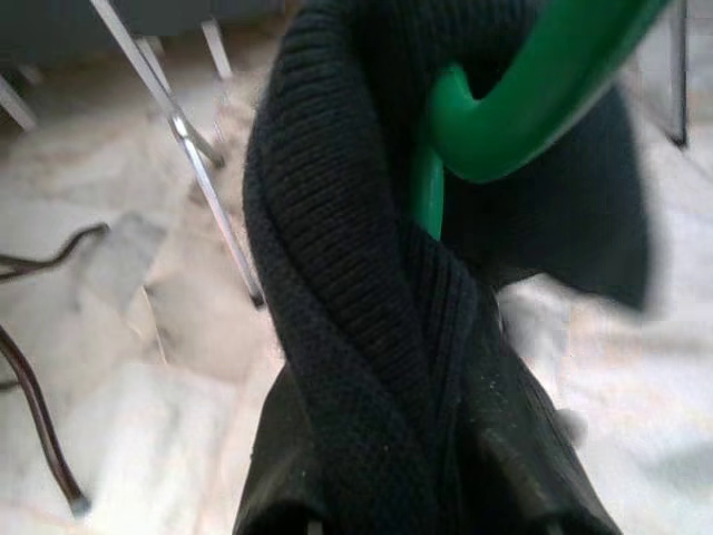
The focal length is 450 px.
Prompt: In this picture, how far from the camera is pixel [544, 88] (m)? Return JSON.
Response: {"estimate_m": 0.060}

Prompt: Range to pixel [367, 252] (m)? Return JSON.
Response: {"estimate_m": 0.058}

Prompt: Please tell me the depth of pixel [262, 368] as seen from the camera. Answer in m. Return JSON.
Response: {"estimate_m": 0.826}

